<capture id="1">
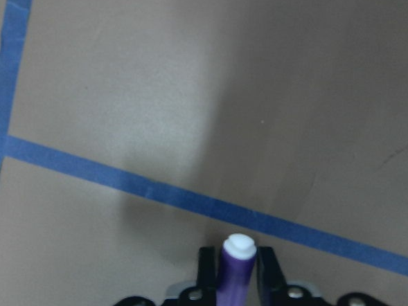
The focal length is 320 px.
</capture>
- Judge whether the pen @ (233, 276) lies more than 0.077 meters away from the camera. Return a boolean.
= True
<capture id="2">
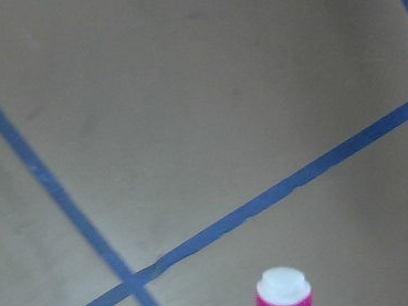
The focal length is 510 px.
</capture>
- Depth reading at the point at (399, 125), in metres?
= 0.307
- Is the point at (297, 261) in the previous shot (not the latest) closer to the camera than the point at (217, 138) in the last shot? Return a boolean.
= True
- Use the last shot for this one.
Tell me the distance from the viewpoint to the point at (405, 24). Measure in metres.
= 0.295
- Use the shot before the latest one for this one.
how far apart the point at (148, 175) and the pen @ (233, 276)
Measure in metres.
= 0.059
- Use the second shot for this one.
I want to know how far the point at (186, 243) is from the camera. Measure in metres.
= 0.327
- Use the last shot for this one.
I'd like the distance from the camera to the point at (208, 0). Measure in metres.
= 0.296
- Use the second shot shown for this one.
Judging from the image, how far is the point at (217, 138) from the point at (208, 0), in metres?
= 0.079
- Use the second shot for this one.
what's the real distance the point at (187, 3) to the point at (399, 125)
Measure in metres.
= 0.145
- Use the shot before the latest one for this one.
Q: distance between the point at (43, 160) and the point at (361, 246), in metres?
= 0.156
